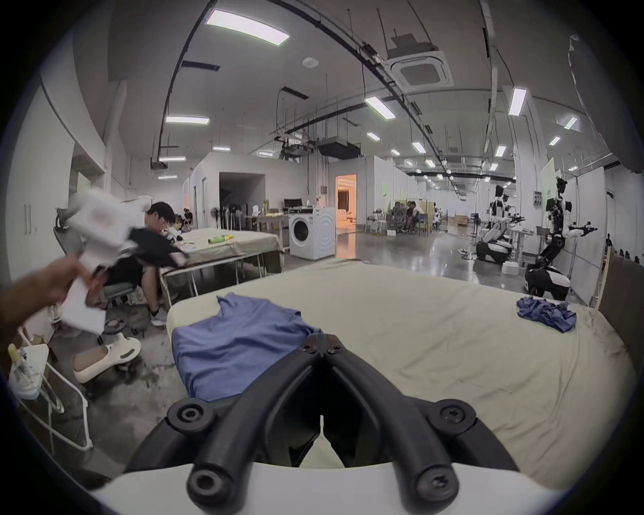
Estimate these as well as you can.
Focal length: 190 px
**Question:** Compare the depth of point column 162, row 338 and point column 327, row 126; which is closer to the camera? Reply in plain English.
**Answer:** For point column 162, row 338 versus point column 327, row 126, closer to the camera is point column 162, row 338.

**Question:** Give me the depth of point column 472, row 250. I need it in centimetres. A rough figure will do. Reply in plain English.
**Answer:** Point column 472, row 250 lies at roughly 355cm from the camera.

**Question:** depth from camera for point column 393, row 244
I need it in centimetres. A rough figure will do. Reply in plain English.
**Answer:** The range from the camera to point column 393, row 244 is 454cm.

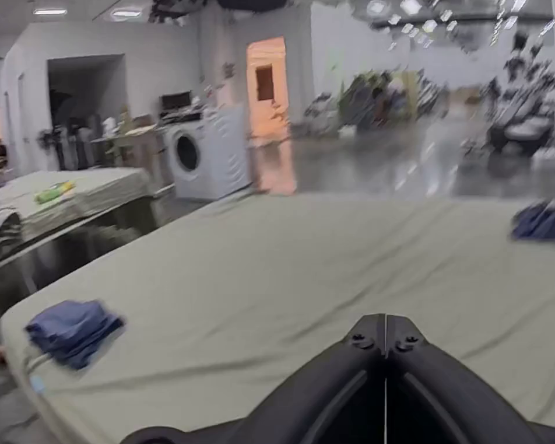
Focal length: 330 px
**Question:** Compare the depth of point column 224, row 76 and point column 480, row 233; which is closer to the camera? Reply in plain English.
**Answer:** For point column 224, row 76 versus point column 480, row 233, closer to the camera is point column 480, row 233.

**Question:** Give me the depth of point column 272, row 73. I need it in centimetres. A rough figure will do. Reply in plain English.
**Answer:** Point column 272, row 73 lies at roughly 736cm from the camera.

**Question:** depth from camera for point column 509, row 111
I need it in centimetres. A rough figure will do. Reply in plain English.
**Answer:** The range from the camera to point column 509, row 111 is 314cm.

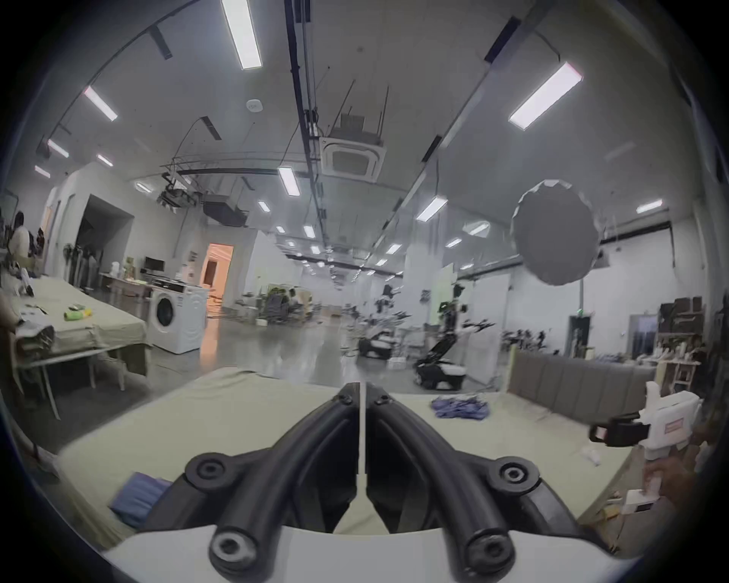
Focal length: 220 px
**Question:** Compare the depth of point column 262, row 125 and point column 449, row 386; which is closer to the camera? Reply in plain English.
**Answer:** For point column 262, row 125 versus point column 449, row 386, closer to the camera is point column 449, row 386.

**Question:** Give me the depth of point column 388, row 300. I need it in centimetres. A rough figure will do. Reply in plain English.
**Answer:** Point column 388, row 300 lies at roughly 449cm from the camera.

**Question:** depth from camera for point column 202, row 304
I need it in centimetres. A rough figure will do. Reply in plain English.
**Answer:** The range from the camera to point column 202, row 304 is 233cm.

